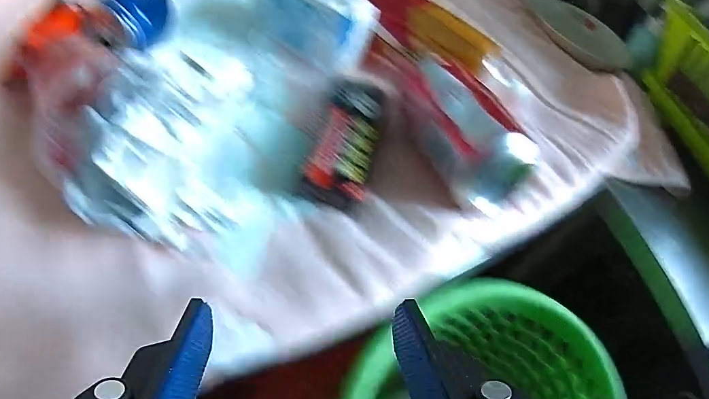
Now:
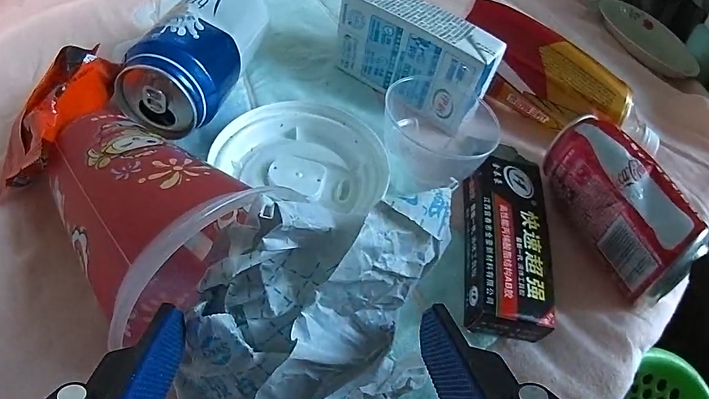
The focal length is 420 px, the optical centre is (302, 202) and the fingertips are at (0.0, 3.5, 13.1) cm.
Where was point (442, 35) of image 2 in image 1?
out of view
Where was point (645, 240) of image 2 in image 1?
[453, 140]
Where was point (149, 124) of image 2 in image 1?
[98, 45]
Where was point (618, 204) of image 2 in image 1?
[437, 116]
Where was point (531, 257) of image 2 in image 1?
[355, 151]
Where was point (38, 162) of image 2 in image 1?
[25, 64]
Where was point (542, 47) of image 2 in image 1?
[410, 7]
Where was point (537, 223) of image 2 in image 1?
[373, 134]
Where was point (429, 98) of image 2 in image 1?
[309, 45]
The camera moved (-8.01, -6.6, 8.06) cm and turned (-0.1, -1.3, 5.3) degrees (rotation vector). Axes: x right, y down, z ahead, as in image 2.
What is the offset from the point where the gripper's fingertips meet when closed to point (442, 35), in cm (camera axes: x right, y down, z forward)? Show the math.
In image 1: out of view, so can't triangulate
Depth ≈ 22.9 cm
Right of the camera ≈ 8.4 cm
Down from the camera ≈ -10.1 cm
From the fingertips = (right, down, depth) - fingertips = (8.4, -10.1, 22.9) - (0.0, 3.5, 13.1) = (8.4, -13.6, 9.8) cm
If I closed now, would that point be between the fingertips? no
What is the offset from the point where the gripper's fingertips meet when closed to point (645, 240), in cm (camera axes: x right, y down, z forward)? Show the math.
In image 1: (453, 140)
Lens distortion: too large to triangulate
Depth ≈ 16.1 cm
Right of the camera ≈ 17.5 cm
Down from the camera ≈ 1.9 cm
From the fingertips = (right, down, depth) - fingertips = (17.5, 1.9, 16.1) - (0.0, 3.5, 13.1) = (17.5, -1.6, 3.0) cm
If I closed now, would that point be between the fingertips? no
